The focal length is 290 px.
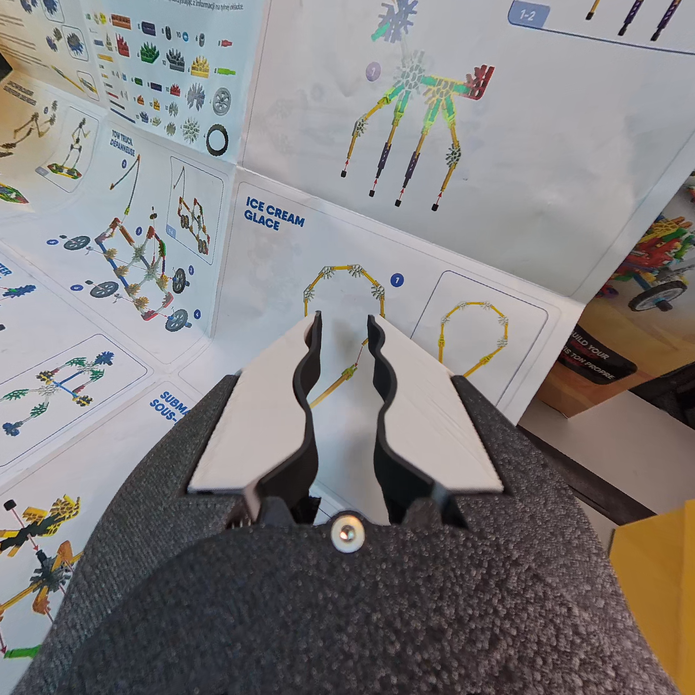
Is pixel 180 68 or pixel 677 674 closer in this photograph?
pixel 677 674

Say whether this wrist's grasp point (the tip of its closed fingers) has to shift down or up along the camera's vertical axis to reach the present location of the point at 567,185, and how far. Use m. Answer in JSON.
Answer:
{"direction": "up", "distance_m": 0.052}

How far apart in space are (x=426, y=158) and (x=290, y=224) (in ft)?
0.251

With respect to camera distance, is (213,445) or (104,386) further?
(104,386)

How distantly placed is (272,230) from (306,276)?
0.108 ft

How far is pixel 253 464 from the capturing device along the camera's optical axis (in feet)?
0.221

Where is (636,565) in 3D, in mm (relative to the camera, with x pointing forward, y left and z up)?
(171, -170, -128)

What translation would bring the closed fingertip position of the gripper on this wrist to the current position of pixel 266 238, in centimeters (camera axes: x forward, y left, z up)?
(1.7, 4.7, 4.9)

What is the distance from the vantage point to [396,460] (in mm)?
69

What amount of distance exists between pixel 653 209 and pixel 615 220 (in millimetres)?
11

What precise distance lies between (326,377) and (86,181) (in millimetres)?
276

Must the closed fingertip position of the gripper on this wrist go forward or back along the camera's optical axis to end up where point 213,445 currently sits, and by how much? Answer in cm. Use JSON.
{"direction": "back", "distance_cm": 8.1}

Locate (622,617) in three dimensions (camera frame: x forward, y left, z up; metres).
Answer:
(0.046, -0.043, -0.042)

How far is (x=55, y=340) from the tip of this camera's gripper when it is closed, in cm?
17.8

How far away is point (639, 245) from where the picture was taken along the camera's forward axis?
0.186 m

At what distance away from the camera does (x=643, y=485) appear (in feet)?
0.787

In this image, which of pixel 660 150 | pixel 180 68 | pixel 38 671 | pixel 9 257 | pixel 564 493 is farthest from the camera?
pixel 9 257

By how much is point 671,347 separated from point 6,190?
0.508 m

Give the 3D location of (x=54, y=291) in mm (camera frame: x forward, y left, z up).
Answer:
(196, 197, 38)

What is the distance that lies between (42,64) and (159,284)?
0.235 meters

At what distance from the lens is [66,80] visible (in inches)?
9.65

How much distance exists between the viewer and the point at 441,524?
0.205 ft

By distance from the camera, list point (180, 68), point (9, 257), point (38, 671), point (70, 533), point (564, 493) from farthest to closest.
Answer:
point (9, 257)
point (180, 68)
point (70, 533)
point (564, 493)
point (38, 671)

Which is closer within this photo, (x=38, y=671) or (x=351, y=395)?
(x=38, y=671)

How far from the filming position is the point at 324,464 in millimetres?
164

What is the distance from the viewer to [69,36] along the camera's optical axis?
0.706 ft

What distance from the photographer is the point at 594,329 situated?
21.4 cm
